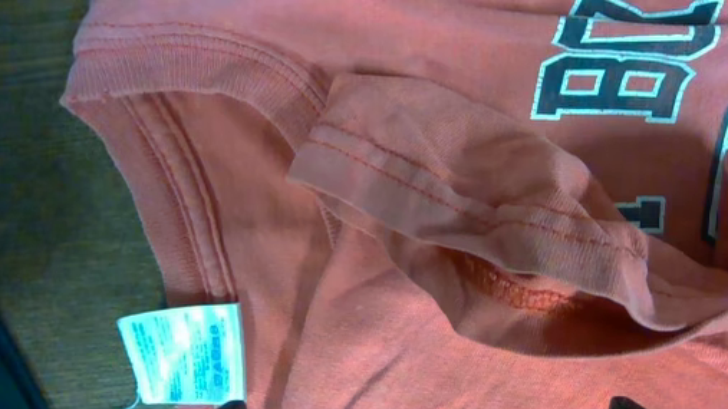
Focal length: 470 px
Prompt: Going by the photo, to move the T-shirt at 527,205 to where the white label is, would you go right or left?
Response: Left

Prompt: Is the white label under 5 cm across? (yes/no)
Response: Yes

